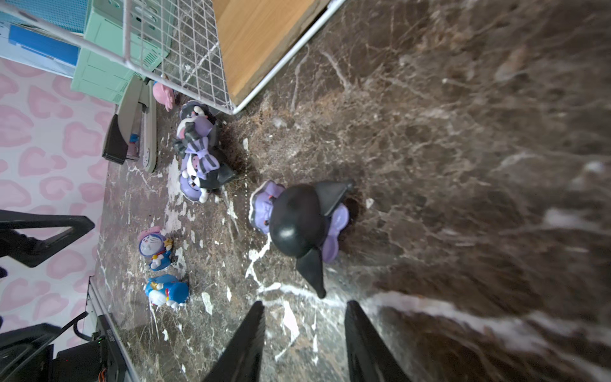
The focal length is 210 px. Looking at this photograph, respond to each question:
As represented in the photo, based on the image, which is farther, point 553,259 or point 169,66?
point 169,66

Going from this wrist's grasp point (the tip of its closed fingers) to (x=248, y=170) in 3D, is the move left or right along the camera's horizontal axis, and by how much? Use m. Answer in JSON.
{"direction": "left", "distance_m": 0.048}

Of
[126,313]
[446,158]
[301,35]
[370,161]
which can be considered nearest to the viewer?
[446,158]

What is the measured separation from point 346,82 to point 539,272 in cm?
11.7

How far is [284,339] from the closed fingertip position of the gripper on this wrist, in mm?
64

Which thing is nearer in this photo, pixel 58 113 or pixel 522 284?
pixel 522 284

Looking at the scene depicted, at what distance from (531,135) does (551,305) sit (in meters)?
0.055

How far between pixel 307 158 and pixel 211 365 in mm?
194

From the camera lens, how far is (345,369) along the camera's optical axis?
0.114 metres

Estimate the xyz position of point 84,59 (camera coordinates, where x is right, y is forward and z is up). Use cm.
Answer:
(-38.7, 37.7, 21.8)

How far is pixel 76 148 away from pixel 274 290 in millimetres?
744

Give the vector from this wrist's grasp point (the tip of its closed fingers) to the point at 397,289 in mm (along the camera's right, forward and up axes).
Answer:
(44, 6, 7)

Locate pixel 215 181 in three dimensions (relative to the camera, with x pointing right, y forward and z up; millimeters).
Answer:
(-74, 181, 8)

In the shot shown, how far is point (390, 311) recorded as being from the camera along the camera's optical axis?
4.03 inches

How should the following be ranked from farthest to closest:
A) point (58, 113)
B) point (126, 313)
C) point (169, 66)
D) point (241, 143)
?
point (58, 113) > point (126, 313) > point (169, 66) > point (241, 143)

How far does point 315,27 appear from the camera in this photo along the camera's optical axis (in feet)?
0.472

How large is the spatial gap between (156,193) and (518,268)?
38.7cm

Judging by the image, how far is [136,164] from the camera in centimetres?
41.2

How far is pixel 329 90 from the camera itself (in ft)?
0.447

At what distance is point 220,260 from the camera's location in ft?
0.651

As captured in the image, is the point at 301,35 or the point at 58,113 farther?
the point at 58,113

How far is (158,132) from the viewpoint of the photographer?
34.2 centimetres

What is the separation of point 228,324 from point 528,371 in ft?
0.602

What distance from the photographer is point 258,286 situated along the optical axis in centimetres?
16.2

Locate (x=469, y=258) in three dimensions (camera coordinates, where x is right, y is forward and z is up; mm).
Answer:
(67, 86, -25)

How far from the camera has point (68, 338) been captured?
0.570m

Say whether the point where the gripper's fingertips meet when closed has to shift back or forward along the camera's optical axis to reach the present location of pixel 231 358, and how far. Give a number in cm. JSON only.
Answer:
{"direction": "back", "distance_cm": 3.2}
